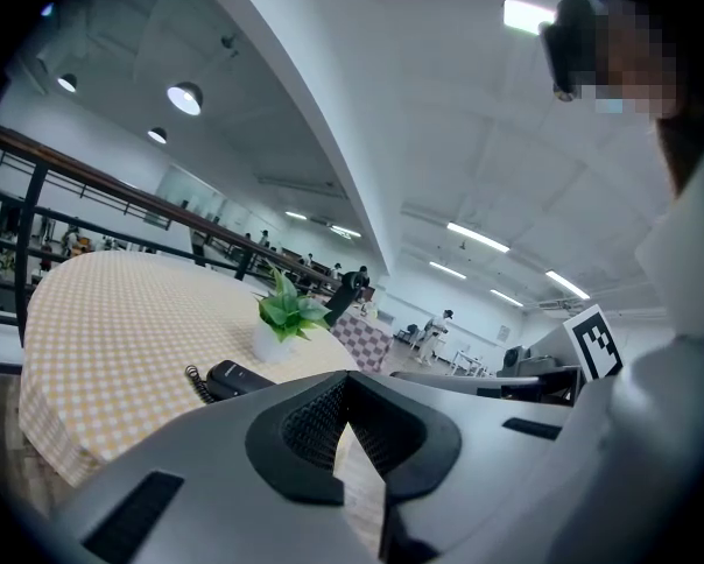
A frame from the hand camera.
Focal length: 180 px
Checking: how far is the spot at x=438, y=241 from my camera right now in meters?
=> 4.99 meters
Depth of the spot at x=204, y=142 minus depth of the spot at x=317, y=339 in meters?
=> 2.75 meters
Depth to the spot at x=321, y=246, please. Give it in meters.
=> 6.30 meters
